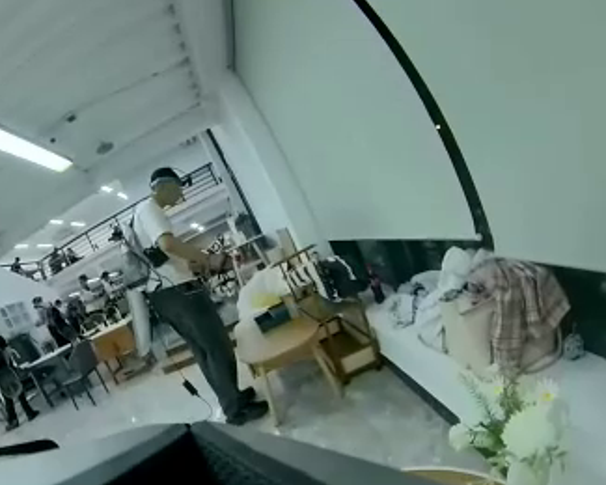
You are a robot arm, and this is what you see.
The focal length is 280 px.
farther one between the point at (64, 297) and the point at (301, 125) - The point at (64, 297).
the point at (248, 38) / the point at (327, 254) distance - 1.86 m.
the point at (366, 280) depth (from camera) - 1.68 m.
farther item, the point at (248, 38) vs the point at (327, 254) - The point at (327, 254).
